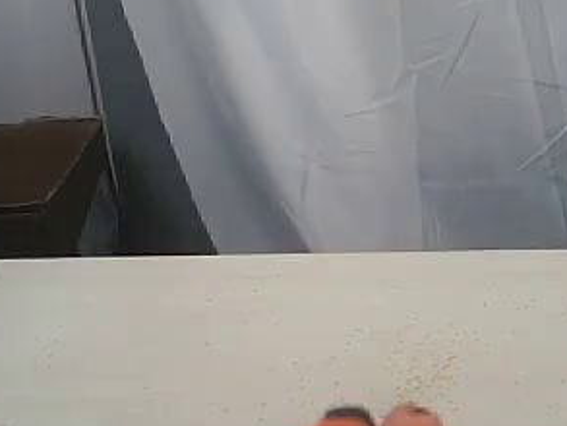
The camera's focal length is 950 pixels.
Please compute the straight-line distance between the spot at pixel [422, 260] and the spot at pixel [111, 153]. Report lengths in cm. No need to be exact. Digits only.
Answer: 49
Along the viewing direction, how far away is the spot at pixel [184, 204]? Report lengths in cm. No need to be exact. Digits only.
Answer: 97
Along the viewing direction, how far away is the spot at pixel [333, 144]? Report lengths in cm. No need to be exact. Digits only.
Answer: 83
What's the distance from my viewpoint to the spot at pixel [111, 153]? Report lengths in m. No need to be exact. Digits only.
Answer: 1.07
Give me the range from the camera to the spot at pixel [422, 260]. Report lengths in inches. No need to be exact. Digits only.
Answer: 27
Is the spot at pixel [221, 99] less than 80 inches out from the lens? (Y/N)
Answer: Y
